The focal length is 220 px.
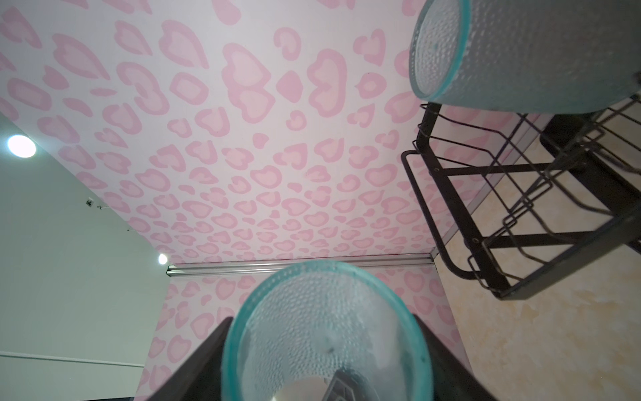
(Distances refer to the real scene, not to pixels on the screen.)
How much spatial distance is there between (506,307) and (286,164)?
1.794 ft

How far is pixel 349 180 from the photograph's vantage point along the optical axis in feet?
1.740

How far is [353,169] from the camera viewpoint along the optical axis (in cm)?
50.4

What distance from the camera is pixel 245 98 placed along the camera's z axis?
38.1 centimetres

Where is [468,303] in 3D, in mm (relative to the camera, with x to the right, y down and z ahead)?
(396, 252, 591)

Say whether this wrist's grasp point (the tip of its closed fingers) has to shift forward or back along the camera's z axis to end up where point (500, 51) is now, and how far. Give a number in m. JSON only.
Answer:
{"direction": "forward", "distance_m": 0.020}

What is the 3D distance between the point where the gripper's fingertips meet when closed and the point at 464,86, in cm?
14.6

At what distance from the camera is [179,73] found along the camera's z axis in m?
0.351

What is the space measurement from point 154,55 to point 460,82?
406 millimetres

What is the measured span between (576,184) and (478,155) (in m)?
0.163

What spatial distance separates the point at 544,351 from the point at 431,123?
0.436 metres

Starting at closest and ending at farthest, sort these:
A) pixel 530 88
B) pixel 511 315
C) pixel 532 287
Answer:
1. pixel 530 88
2. pixel 532 287
3. pixel 511 315

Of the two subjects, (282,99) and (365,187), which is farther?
(365,187)

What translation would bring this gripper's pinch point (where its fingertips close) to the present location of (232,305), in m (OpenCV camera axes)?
(-0.293, 0.279, 0.668)

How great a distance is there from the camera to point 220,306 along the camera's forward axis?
759 mm

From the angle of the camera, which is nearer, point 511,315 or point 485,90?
point 485,90

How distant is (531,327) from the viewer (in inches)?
16.34

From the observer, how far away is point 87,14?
29.5 centimetres

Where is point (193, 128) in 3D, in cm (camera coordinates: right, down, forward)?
(-23.7, -13.0, 42.3)

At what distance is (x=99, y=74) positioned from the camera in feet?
1.149

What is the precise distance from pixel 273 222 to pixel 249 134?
11.06 inches

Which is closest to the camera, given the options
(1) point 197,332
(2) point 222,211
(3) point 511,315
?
(3) point 511,315

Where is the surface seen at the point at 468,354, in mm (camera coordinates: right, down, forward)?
(401, 382, 599)

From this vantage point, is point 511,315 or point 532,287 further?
point 511,315

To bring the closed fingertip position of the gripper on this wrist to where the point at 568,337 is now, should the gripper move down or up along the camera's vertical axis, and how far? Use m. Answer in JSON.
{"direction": "down", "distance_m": 0.150}

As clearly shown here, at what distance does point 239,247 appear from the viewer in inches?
30.03

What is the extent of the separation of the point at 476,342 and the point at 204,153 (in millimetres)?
776
